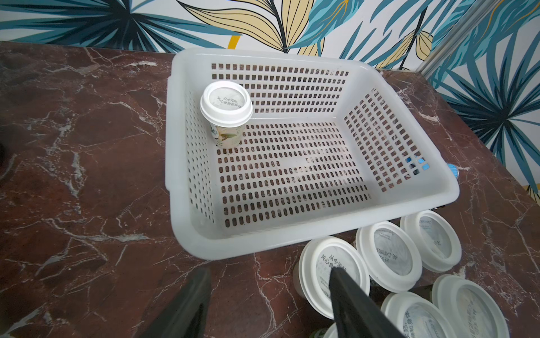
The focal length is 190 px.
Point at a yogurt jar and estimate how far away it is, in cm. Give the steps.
Pixel: (225, 101)
Opposite edges: (208, 121), (251, 101)
Apparent size = √((251 - 208)² + (121 - 101)²) = 47 px
Actual size ≈ 6.3 cm
Depth = focal length × actual size / apparent size = 190 × 6.3 / 47 = 25.5 cm
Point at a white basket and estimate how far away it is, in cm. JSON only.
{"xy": [336, 164], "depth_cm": 35.7}
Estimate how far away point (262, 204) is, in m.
0.283
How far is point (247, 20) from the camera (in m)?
0.433
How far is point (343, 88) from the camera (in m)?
0.372
